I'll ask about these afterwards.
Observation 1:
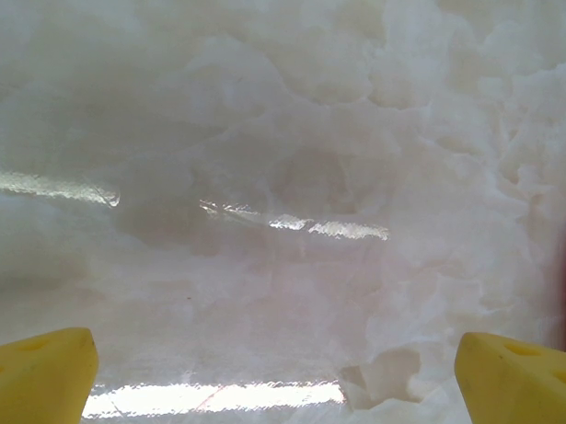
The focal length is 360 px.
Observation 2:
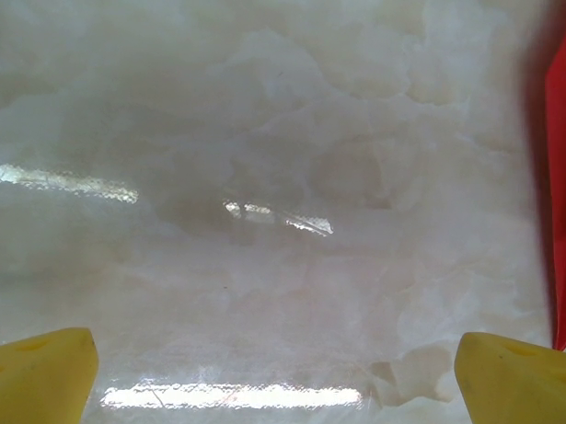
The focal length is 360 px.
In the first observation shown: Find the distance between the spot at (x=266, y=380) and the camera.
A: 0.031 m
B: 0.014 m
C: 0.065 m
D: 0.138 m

D

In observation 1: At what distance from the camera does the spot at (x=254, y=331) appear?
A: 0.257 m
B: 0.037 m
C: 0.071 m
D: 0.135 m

D

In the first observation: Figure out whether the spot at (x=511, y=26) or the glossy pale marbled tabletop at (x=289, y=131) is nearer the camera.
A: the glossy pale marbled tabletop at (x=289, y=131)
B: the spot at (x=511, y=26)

A

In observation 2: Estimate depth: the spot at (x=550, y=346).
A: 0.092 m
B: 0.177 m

B

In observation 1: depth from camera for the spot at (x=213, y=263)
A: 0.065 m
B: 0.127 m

B

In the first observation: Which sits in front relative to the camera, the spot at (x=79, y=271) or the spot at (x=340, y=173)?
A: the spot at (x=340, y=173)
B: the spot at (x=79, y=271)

B

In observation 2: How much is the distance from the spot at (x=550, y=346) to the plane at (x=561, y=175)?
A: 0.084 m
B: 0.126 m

A

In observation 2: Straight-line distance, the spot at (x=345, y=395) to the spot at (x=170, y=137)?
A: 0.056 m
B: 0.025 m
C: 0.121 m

C

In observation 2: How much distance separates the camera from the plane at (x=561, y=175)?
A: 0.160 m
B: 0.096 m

A

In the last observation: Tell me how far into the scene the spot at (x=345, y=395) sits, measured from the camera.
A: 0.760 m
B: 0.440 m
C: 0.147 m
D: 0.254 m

C

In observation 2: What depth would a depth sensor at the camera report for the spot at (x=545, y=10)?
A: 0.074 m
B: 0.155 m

B

